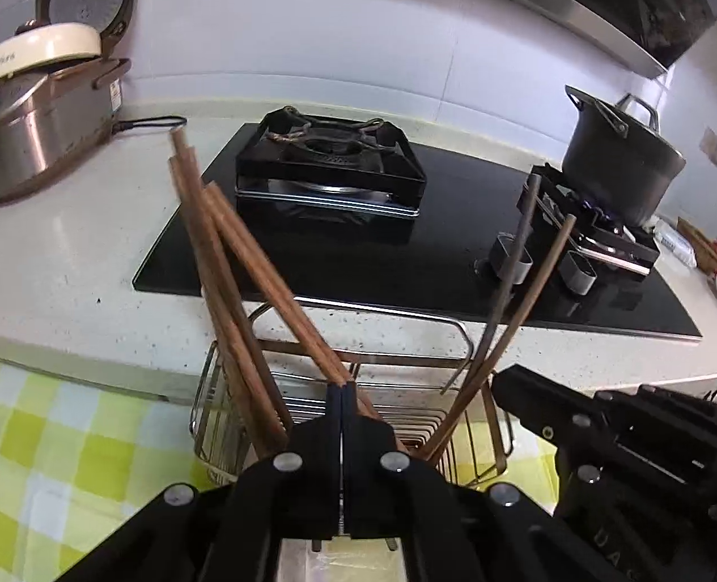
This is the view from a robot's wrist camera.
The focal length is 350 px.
[request] Check if the dark chopstick @ x=509, y=270 is closer to camera than the black hob @ x=427, y=252.
[reply] yes
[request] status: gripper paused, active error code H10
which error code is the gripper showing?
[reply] the gripper is showing error code H10.
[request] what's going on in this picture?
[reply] a black gripper is held over a wire basket with wooden chopsticks in it, in front of a kitchen counter with a black gas stove and some pots.
[request] For this image, determine the depth of the point at x=459, y=507. Measure in millimeters. Roughly is fine.
[reply] ~66mm
[request] Let me know whether the point @ x=620, y=162 is farther from the camera than 220mm.
[reply] yes
[request] Is the point at x=84, y=491 less than 400mm out from the lens?
[reply] yes
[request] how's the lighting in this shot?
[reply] it's bright enough to see everything clearly, though the picture looks a bit soft.
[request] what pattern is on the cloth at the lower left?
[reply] yellow-green and white checks
